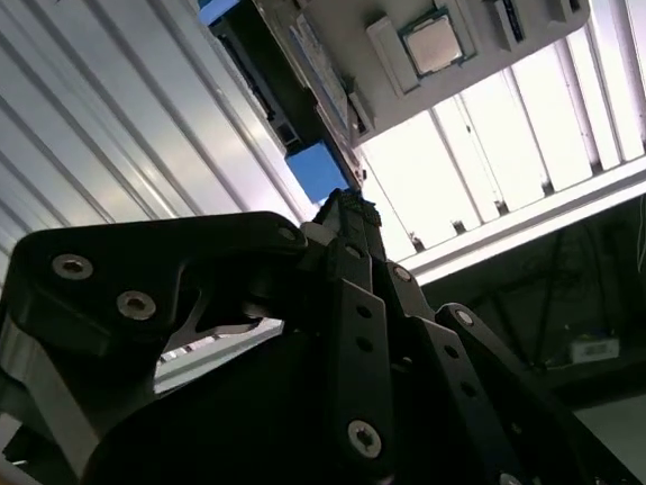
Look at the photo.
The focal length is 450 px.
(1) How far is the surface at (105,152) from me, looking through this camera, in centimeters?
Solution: ~38.1 cm.
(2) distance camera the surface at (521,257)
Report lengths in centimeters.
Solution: ~136.7 cm.
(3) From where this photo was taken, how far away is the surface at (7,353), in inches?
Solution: ~3.0 in.
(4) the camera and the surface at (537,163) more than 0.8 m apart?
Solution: No.
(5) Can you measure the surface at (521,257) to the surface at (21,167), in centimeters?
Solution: ~131.8 cm.
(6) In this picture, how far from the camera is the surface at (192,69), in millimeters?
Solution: ~342 mm.
